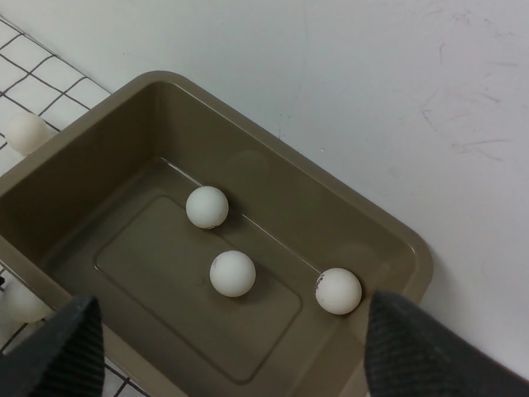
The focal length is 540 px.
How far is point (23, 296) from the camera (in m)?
0.458
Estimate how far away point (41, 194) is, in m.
0.448
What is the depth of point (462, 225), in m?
0.414
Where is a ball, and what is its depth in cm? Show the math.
Location: (232, 270)
Edge pixels: (232, 250), (232, 297)
Span in the image = 297 − 250 = 47 px
Real span ≈ 4.0 cm
Depth = focal length × real span ÷ span in the image = 540 × 4.0 ÷ 47 = 46.0 cm
